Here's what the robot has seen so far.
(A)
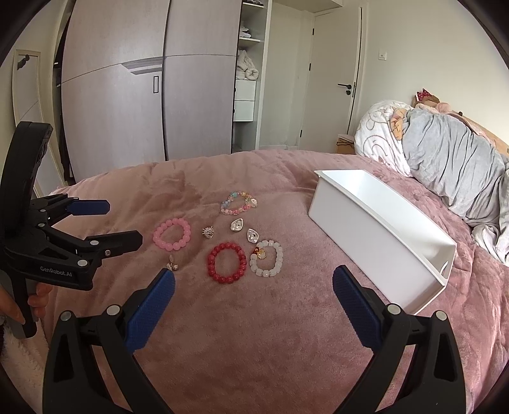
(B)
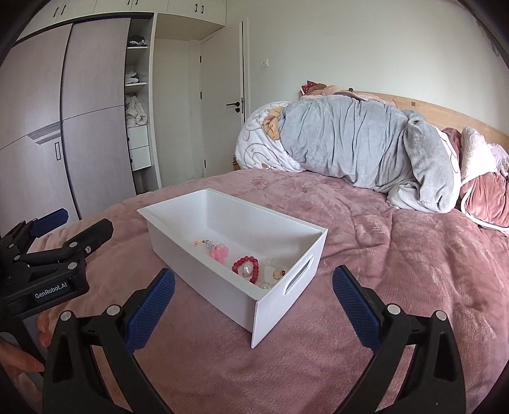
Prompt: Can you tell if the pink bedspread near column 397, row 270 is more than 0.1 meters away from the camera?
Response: yes

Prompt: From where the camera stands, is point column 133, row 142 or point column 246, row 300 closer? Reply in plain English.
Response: Checking point column 133, row 142 against point column 246, row 300, the one with less depth is point column 246, row 300.

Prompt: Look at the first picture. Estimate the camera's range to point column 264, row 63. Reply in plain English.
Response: Point column 264, row 63 lies at roughly 1.318 meters from the camera.

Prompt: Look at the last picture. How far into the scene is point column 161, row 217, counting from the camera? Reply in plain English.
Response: Point column 161, row 217 lies at roughly 0.365 meters from the camera.

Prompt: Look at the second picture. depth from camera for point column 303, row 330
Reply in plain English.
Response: By my estimate, point column 303, row 330 is 0.218 meters from the camera.

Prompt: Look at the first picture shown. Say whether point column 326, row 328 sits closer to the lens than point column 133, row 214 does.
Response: yes

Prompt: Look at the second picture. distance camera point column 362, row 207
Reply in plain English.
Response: Point column 362, row 207 appears at a camera distance of 0.581 meters.

